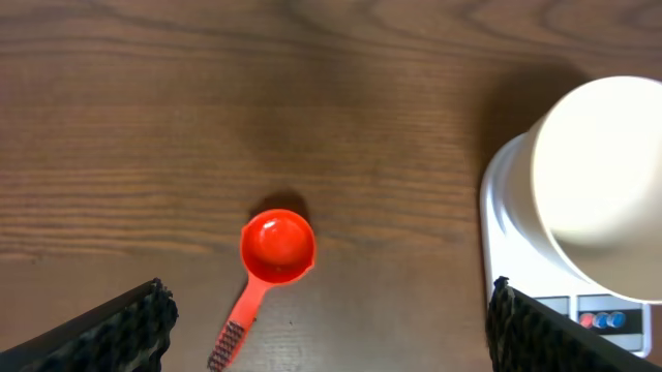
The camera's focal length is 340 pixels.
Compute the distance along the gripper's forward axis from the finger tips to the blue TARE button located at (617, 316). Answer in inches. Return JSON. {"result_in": 6.2}
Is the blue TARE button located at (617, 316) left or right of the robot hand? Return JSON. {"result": "right"}
